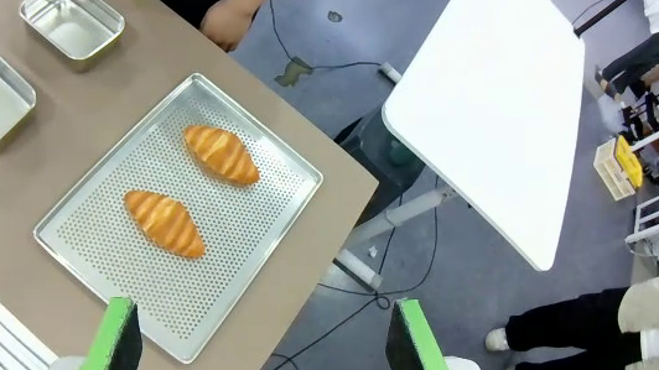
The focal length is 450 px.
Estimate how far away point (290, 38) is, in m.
2.09
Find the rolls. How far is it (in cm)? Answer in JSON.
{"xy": [164, 223], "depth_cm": 64.9}
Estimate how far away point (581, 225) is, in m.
2.38
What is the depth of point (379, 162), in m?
1.45
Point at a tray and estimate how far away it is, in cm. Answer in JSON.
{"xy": [243, 243], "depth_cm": 72.6}
